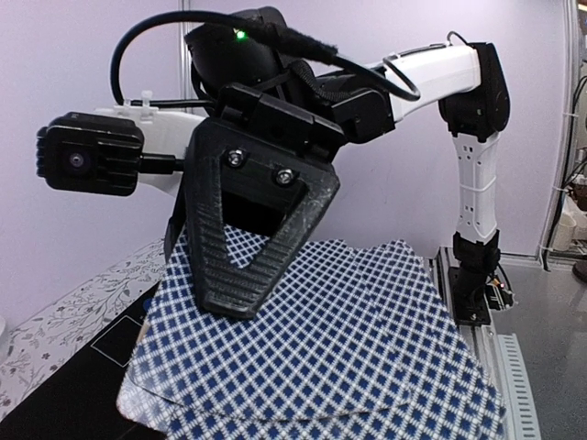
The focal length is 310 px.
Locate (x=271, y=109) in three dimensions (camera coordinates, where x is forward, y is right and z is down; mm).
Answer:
(133, -9, -47)

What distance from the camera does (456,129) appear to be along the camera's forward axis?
393 millimetres

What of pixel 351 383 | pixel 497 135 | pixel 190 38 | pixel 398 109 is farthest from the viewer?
pixel 497 135

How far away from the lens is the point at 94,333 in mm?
458

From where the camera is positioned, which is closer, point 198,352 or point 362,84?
point 198,352

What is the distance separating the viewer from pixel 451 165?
680mm

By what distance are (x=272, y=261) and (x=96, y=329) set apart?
54.3 cm

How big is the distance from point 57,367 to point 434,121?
901 mm

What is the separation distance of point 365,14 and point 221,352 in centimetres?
77.3

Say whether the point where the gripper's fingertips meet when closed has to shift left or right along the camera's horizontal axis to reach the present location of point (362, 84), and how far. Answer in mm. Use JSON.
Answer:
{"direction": "right", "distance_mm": 54}

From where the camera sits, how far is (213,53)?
177 millimetres

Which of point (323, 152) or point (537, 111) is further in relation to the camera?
point (537, 111)

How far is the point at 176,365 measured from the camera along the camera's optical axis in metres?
0.07

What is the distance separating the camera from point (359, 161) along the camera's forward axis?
0.76 meters

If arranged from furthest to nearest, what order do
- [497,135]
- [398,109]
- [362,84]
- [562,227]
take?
[562,227] > [497,135] > [398,109] > [362,84]

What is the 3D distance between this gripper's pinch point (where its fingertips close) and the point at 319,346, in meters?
0.03

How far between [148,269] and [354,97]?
0.63 m

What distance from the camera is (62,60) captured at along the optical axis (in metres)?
0.48

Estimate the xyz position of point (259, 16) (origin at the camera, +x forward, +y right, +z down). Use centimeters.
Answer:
(17.8, -2.1, -13.2)

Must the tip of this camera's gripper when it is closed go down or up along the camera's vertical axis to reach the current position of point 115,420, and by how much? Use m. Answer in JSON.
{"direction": "down", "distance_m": 0.211}

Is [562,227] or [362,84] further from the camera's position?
[562,227]

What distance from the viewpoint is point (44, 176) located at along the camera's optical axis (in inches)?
4.62

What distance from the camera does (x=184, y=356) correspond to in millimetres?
70

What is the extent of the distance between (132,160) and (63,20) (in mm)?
648

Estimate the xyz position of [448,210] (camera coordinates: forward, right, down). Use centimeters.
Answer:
(71.6, 39.6, -1.4)

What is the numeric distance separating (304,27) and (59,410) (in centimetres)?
89.9

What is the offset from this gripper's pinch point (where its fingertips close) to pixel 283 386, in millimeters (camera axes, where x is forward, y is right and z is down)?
(-27, -2, -11)
